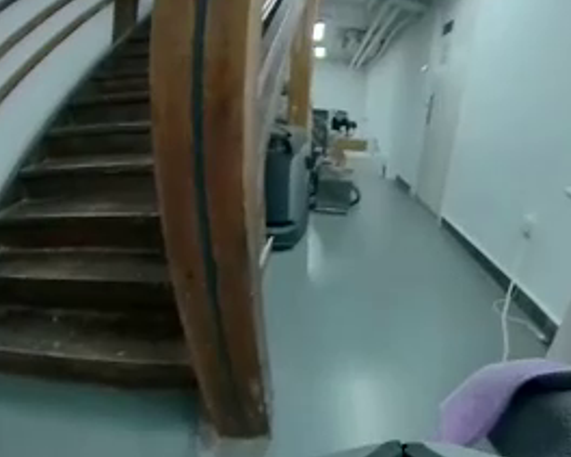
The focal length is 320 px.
Q: What distance separates the spot at pixel [204, 423] from the wooden staircase at [100, 245]? Report lengths in centimetres.
A: approx 87 centimetres
Q: What's the spatial distance between the spot at pixel [509, 377] and the spot at pixel [388, 202]? Report lengths in centimetres.
A: About 318 centimetres.
Q: Determine the distance from the spot at pixel [357, 254] to the spot at pixel [479, 219]. Report lengths in centimetres.
A: About 86 centimetres.
Q: How far does the camera sit from the wooden staircase at [100, 245]? Report lengths in centimetres.
A: That's 136 centimetres.
